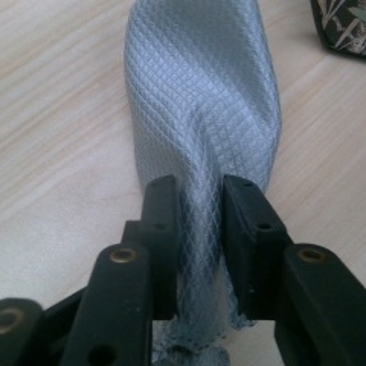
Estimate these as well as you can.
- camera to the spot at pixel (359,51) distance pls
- approx. 6.3 inches
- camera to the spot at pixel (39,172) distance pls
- approx. 5.4 inches
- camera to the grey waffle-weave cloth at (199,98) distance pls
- approx. 3.7 inches
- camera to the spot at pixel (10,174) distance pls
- approx. 5.3 inches
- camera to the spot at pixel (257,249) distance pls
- approx. 2.8 inches
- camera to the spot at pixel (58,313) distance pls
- approx. 2.4 inches
